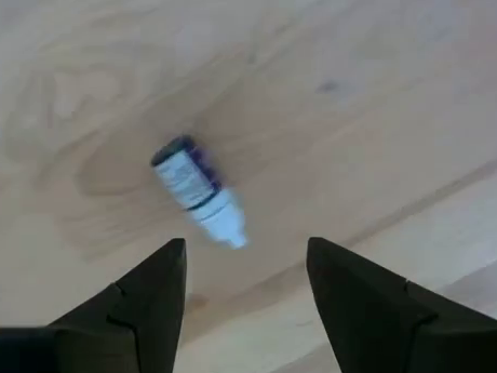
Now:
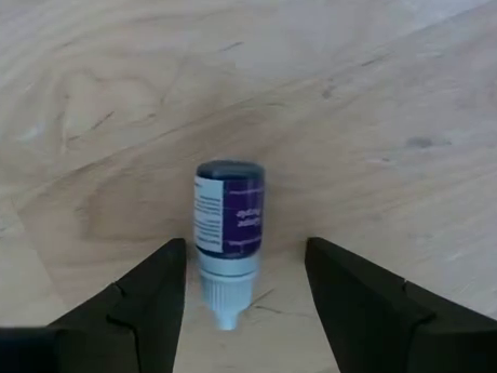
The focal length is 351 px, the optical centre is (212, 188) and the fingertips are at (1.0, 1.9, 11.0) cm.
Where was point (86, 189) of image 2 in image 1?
[80, 158]
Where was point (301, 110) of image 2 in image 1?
[235, 74]
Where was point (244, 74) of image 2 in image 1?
[186, 52]
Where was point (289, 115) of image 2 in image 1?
[225, 79]
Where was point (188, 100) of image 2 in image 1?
[147, 78]
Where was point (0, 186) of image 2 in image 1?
[10, 166]
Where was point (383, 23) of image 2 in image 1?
[283, 0]
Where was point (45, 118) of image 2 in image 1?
[39, 109]
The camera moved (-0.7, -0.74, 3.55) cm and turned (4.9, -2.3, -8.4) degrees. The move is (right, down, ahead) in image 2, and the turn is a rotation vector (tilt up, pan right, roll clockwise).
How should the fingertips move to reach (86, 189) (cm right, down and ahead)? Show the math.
Same point in image 1: (80, 158)
Lens distortion: small
With the camera's turn undone = (80, 158) rotated by (-4.9, 2.3, 8.4) degrees = (100, 171)
Disparity in y = 171 - 189 = -18 px
Pixels from centre = 171 - 188 = -17 px
Depth = (focal length × move down - pixels from centre × move ahead) / disparity = (351 × (-0.74) - (-17) × 3.55) / (-18) = (-259.74 - (-60.35)) / (-18) = -199.39 / (-18) = 11.1 cm
Right of the camera = (x - centre x) × depth / focal length = (86 - 212) × 11.1 / 351 = -4.0 cm
Down from the camera = (y - centre y) × depth / focal length = (189 - 188) × 11.1 / 351 = 0.0 cm
Offset = (right, down, depth) - fingertips = (-4.0, 0.0, 11.1) - (1.0, 1.9, 11.0) = (-5.0, -1.9, 0.1) cm
Would the fingertips close on that exact spot? maybe
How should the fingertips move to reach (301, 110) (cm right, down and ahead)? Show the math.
Same point in image 1: (235, 74)
Lens distortion: small
With the camera's turn undone = (235, 74) rotated by (-4.9, 2.3, 8.4) degrees = (262, 111)
Disparity in x = 262 - 301 = -39 px
Pixels from centre = 262 - 212 = 50 px
Depth = (focal length × move right - pixels from centre × move ahead) / disparity = (351 × (-0.7) - 50 × 3.55) / (-39) = (-245.7 - 177.5) / (-39) = -423.2 / (-39) = 10.9 cm
Right of the camera = (x - centre x) × depth / focal length = (301 - 212) × 10.9 / 351 = 2.8 cm
Down from the camera = (y - centre y) × depth / focal length = (110 - 188) × 10.9 / 351 = -2.4 cm
Offset = (right, down, depth) - fingertips = (2.8, -2.4, 10.9) - (1.0, 1.9, 11.0) = (1.8, -4.3, -0.1) cm
Would the fingertips close on that exact spot? no
